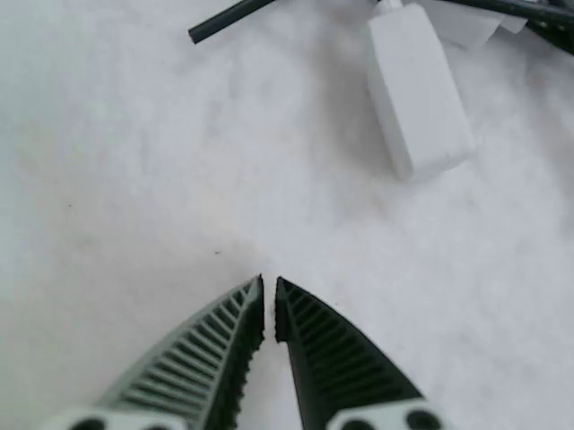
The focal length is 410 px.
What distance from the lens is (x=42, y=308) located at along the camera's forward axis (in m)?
0.15

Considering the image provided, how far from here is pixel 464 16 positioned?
0.486 feet

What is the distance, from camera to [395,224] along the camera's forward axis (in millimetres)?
156

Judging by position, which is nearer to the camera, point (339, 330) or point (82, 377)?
point (339, 330)

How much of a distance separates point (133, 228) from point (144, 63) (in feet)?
0.21

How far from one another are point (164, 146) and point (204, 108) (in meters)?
0.02

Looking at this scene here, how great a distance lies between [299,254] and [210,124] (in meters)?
0.06

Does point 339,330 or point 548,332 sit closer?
point 339,330

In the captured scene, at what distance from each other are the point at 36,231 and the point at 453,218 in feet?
0.52

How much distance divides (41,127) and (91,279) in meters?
0.06

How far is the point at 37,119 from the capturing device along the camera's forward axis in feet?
0.52

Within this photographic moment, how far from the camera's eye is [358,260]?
0.15 m

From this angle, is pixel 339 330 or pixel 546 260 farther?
pixel 546 260

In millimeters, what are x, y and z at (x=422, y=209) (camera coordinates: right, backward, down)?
(55, -156, -1)

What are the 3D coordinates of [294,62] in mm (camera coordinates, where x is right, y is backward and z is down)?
(6, -160, -58)

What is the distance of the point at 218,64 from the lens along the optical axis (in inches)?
6.30

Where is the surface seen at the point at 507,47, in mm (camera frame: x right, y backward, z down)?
(87, -156, -63)

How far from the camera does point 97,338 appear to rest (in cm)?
15.3

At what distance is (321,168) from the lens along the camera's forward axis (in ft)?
0.52

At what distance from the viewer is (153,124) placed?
159 millimetres

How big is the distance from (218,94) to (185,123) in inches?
0.67
